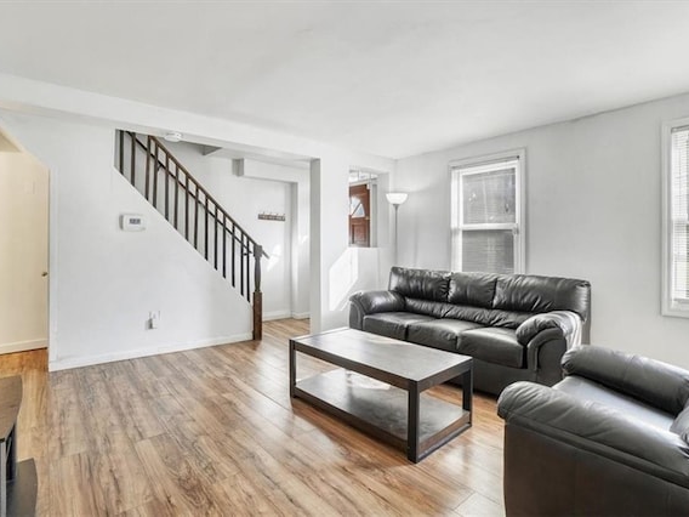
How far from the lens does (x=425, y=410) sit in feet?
8.77

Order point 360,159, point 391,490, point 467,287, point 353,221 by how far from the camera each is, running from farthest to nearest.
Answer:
1. point 353,221
2. point 360,159
3. point 467,287
4. point 391,490

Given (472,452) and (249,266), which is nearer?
(472,452)

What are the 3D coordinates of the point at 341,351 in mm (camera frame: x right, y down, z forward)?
(-19, 670, 2755)

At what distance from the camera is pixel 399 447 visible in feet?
7.35

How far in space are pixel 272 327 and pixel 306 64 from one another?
3.98 meters

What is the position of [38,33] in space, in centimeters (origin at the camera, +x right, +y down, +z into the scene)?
(-180, -133, 228)

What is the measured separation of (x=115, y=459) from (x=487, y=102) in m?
3.69

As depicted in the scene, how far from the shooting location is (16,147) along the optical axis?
154 inches

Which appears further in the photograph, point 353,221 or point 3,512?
point 353,221

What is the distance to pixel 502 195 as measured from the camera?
4281mm

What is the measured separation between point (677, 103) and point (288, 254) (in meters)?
5.18

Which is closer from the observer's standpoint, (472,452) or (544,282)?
(472,452)

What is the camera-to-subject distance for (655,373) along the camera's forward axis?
179 cm

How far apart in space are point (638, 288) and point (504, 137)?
6.59 ft

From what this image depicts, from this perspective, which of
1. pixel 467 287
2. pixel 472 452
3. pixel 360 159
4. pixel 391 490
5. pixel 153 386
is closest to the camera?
pixel 391 490

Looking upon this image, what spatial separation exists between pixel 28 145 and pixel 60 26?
191cm

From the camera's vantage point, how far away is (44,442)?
2.35m

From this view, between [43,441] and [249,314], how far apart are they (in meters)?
2.73

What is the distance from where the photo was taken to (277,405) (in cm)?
288

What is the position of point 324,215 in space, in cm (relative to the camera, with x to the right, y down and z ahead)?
(-24, -53, 468)

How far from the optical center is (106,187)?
3.95m

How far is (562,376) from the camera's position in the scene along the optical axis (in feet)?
9.08
